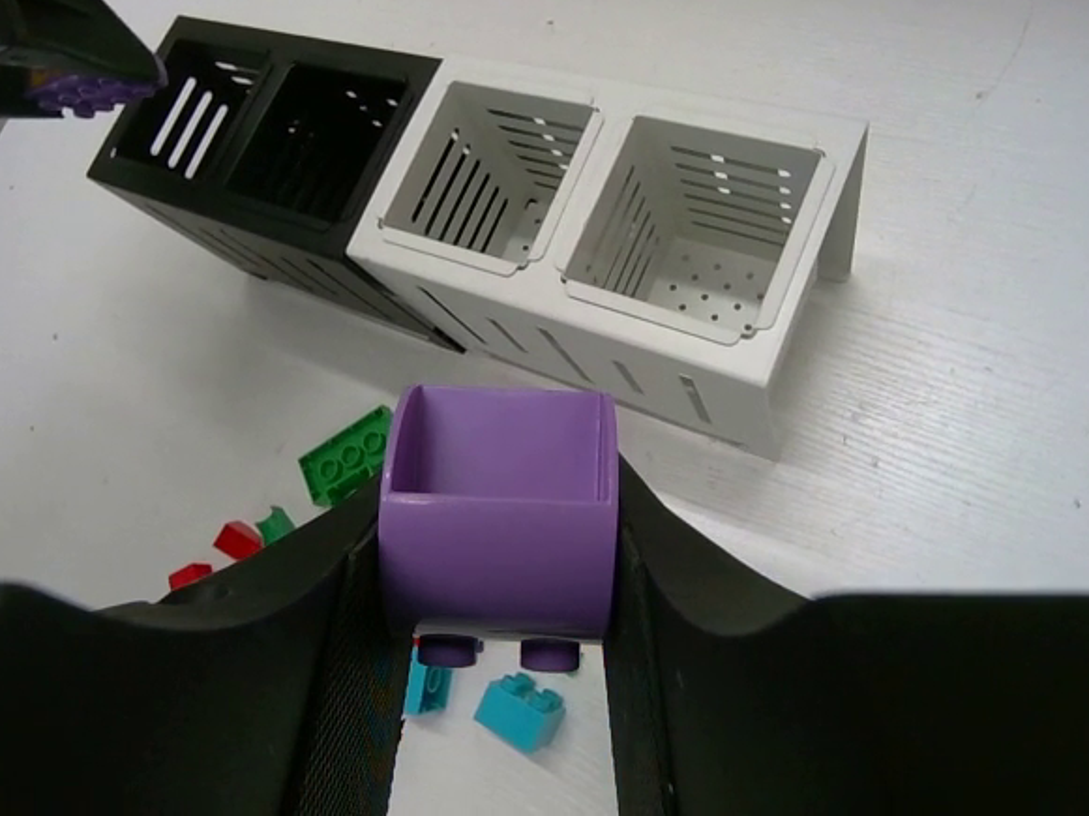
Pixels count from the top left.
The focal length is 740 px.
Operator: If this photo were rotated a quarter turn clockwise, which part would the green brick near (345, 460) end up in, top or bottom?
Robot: Top.
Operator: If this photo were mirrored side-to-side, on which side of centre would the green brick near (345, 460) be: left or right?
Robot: Right.
